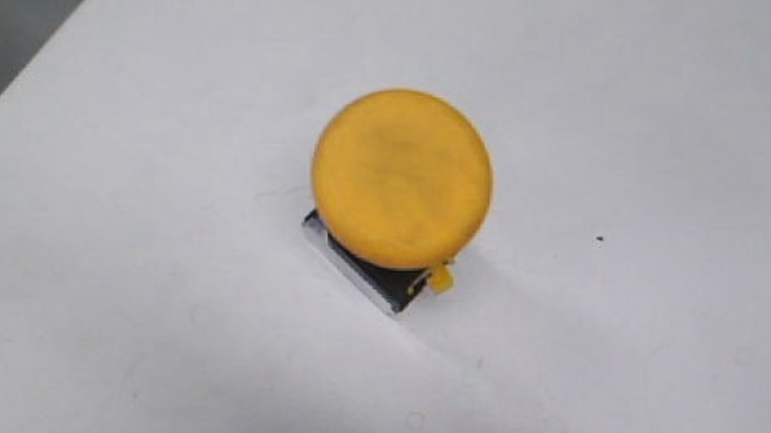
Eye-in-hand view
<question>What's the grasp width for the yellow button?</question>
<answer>4 centimetres wide.</answer>
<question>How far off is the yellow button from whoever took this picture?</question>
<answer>The yellow button sits about 17 centimetres away.</answer>
